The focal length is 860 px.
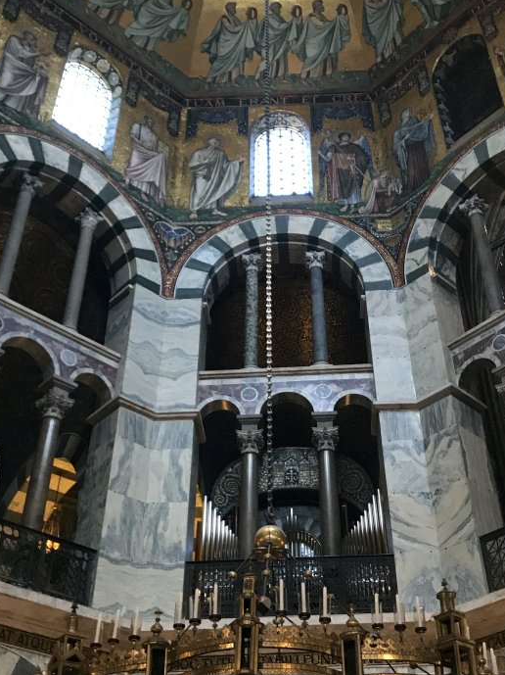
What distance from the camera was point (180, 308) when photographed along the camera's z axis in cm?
1296

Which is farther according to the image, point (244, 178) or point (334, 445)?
point (244, 178)

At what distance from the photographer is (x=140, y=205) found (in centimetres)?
1385

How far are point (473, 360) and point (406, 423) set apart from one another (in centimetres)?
125

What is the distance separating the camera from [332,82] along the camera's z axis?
15.8m

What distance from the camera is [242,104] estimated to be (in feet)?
52.4

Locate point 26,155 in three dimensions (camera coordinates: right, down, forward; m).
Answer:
(-3.31, -2.68, 12.77)

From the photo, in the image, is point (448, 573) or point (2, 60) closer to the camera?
point (448, 573)

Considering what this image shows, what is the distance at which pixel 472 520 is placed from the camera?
980 cm

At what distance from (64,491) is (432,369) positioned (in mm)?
7347

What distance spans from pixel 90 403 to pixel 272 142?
19.2ft

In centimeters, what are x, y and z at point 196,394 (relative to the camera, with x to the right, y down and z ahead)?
(-78, 79, 1190)

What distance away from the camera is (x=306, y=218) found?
46.1ft

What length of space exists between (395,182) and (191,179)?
352cm

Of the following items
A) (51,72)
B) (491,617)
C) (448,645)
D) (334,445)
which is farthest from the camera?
(51,72)

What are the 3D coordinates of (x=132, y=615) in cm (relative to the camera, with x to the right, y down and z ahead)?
(-137, 318, 981)

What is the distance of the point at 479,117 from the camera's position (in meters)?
14.0

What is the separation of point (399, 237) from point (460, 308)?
1.48 meters

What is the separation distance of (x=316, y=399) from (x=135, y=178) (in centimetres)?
499

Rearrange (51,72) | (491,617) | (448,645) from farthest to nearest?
(51,72) → (491,617) → (448,645)

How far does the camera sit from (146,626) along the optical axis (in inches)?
369

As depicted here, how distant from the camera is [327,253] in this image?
13837mm

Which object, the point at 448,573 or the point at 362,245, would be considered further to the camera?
the point at 362,245
